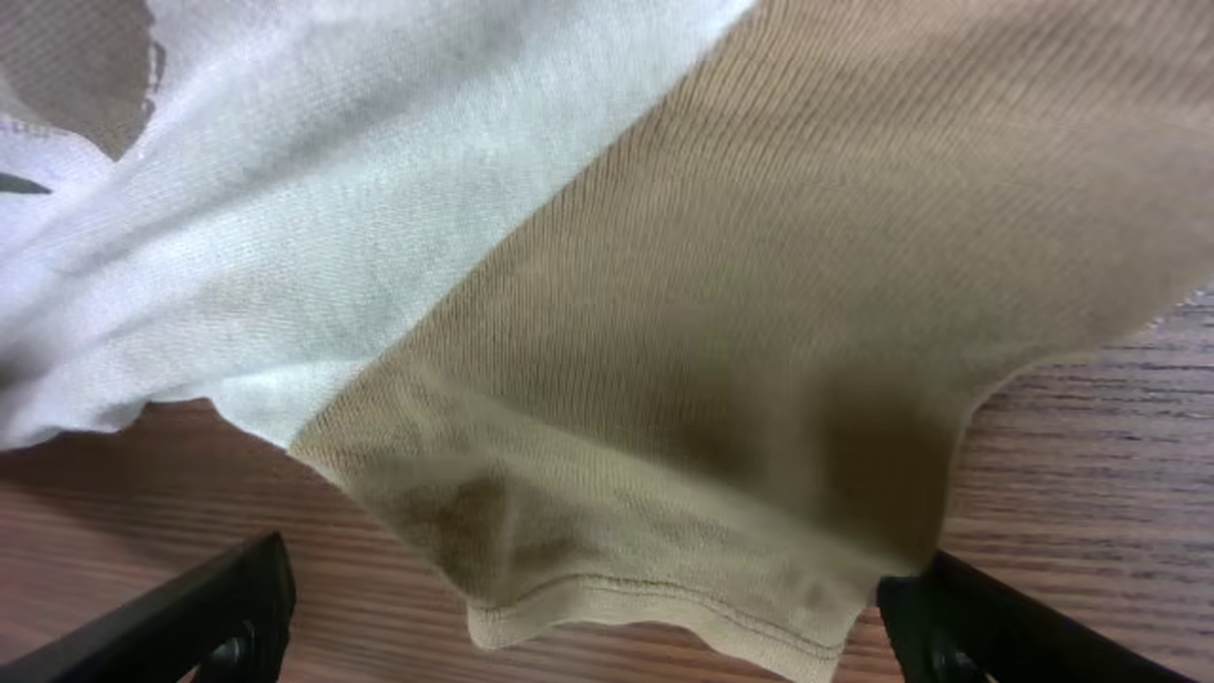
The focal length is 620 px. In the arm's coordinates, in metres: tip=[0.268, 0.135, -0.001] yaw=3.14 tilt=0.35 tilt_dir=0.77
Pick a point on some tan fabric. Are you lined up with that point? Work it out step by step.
Tan fabric: at (896, 211)
Where the gripper would land: (616, 510)
Gap right in the image ~ 0.028 m
Gap up in the image ~ 0.057 m
Image right, in the arm's axes = (cos(yaw), sin(yaw)) = (cos(3.14), sin(3.14)) = (-1.000, 0.002)
Image up, in the arm's axes = (-sin(yaw), cos(yaw)) = (-0.002, -1.000)
Move = gap right * image right + gap up * image up = 0.028 * (-1.000, 0.002) + 0.057 * (-0.002, -1.000) = (-0.028, -0.057) m
New position = tip + move = (0.268, 0.135) + (-0.028, -0.057) = (0.240, 0.078) m
Length of the move = sqrt((-0.028)**2 + (-0.057)**2) = 0.064 m
Lined up (within 0.02 m)? 0.064 >= 0.02, so no
